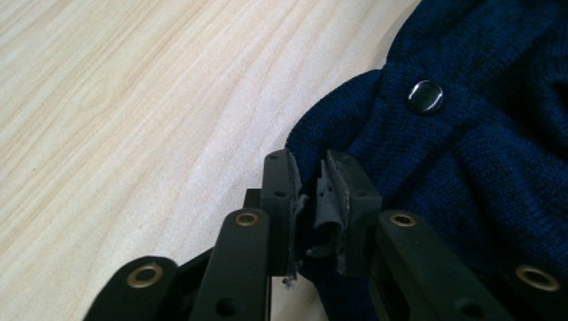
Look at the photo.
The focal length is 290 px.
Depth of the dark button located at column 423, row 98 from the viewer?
I'd estimate 9.2 cm.
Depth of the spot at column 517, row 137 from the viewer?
About 8.4 cm.
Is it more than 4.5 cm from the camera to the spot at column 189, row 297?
yes
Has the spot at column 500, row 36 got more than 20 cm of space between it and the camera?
no
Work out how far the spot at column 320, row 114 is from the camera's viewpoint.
Depth: 10.1 cm.
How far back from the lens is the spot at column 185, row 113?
Close to 13.7 cm.
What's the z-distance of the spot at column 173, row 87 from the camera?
14.2 cm from the camera.
